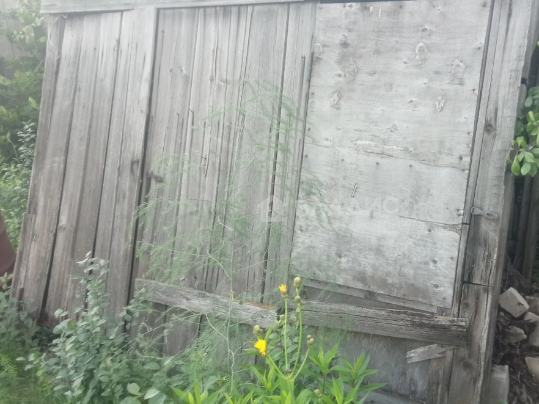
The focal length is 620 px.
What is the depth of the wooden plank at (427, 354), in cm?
242.9
